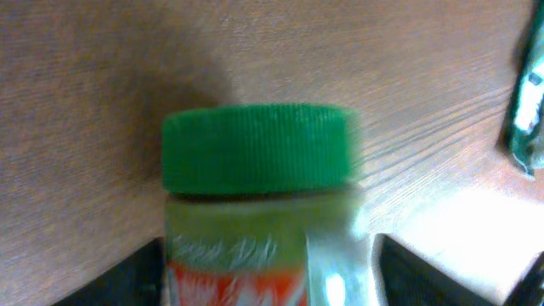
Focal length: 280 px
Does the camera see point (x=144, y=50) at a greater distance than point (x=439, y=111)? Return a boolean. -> false
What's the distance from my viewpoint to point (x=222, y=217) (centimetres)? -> 6.8 cm
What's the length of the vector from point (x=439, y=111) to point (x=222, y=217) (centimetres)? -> 24.1 cm
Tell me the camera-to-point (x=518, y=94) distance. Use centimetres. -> 33.1 cm
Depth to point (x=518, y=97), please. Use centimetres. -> 33.0 cm
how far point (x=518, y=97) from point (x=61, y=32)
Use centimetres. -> 43.9 cm
